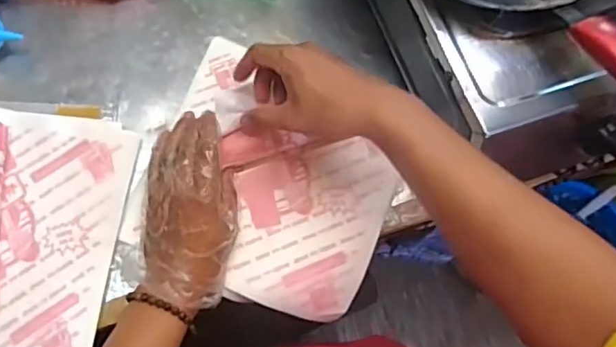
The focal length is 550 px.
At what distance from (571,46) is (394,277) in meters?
1.099

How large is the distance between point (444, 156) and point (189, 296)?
0.253 meters

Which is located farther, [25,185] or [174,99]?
[174,99]

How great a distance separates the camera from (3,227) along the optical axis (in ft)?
1.712

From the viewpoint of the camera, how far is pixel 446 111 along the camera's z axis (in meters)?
0.570

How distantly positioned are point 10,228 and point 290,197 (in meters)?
0.291

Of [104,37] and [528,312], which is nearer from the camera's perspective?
[528,312]

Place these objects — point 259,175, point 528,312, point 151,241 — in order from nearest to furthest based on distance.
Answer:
point 528,312 < point 151,241 < point 259,175

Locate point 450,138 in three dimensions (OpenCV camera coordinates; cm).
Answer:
(11.2, -3.1, 47.1)

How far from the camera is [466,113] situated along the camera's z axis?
0.542m

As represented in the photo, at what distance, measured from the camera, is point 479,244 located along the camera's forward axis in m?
0.467

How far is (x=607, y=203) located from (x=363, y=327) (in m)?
0.646

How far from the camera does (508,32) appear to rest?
546 millimetres

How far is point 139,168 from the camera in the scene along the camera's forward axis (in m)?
0.574

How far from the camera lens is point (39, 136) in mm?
551

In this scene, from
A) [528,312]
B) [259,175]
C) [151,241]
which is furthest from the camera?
[259,175]

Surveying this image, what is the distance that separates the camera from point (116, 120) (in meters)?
0.575

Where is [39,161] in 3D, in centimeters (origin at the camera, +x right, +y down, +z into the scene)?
(-28.5, -1.2, 54.5)

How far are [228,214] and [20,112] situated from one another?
0.835 feet

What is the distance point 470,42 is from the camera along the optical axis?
547 mm

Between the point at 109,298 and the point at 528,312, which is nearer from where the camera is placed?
the point at 528,312

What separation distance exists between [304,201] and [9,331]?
1.045ft

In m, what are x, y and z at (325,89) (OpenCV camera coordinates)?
(0.013, -0.074, 0.485)
